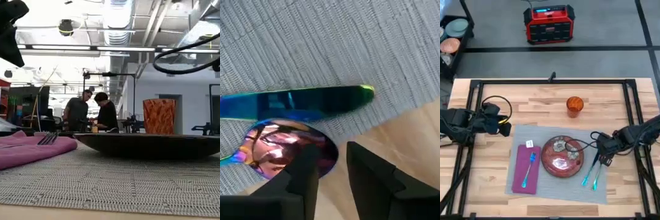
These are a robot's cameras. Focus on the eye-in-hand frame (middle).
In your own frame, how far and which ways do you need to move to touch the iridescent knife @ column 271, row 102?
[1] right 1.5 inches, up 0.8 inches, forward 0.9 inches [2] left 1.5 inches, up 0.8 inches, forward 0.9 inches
2

